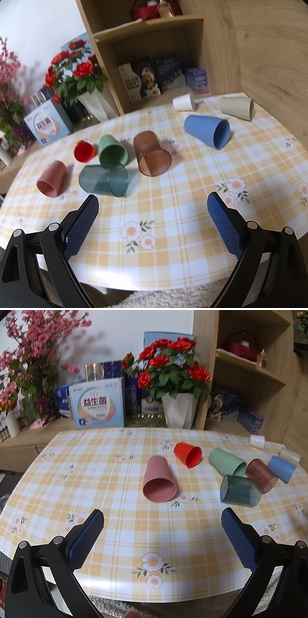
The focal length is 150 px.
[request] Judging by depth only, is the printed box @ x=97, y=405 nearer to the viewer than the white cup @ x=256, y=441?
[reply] No
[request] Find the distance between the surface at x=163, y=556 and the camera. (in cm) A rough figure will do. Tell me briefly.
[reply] I'd estimate 23 centimeters.
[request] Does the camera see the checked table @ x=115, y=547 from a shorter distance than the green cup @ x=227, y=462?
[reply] Yes
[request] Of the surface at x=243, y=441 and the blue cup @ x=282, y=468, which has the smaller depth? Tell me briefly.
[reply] the blue cup @ x=282, y=468
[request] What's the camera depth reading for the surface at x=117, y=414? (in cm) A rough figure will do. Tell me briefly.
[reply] It's about 67 centimeters away.
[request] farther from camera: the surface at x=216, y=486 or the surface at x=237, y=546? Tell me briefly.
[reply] Farther: the surface at x=216, y=486
